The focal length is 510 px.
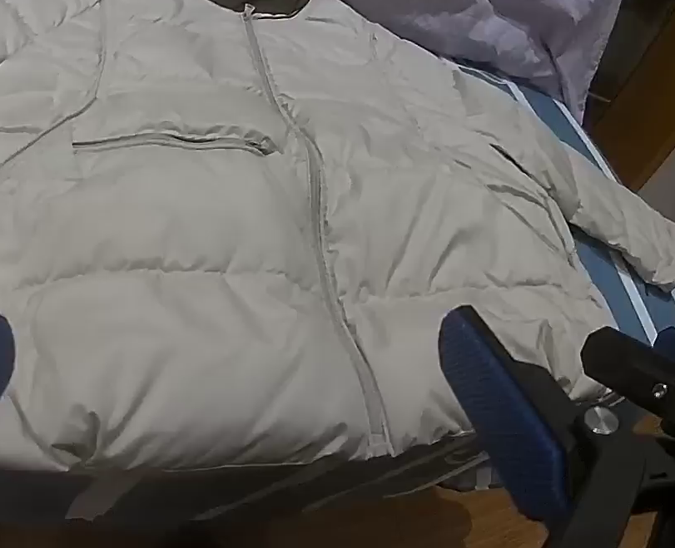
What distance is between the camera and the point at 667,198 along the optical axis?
65.82 inches

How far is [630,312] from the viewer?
51.1cm

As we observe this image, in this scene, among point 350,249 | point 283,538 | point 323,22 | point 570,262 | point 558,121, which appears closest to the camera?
point 350,249

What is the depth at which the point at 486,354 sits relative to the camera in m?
0.108

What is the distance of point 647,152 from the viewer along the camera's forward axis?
1545mm

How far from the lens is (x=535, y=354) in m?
0.316

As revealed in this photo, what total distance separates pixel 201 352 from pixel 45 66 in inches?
10.26

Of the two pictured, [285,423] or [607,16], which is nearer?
[285,423]

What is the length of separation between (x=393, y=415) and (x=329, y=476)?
50 millimetres

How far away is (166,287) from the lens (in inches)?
9.05

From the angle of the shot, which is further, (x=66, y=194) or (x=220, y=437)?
(x=66, y=194)

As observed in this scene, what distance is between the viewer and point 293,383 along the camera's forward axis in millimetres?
227

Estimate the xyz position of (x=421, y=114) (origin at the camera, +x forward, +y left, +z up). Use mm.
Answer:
(494, -89, 156)

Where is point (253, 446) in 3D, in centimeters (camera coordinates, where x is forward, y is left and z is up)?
(21.2, 3.3, -7.6)

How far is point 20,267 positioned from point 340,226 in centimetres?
19.9

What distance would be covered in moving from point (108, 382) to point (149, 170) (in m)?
0.130

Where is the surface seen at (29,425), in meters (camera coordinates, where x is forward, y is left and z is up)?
(0.166, 0.113, -0.065)

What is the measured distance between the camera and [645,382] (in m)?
0.144

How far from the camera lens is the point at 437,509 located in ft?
3.633

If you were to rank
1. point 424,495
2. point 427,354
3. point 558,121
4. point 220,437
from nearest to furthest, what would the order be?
point 220,437 → point 427,354 → point 558,121 → point 424,495

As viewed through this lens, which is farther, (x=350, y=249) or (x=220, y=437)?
(x=350, y=249)

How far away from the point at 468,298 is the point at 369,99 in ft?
0.749

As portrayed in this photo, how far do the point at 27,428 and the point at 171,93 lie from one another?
25.3cm
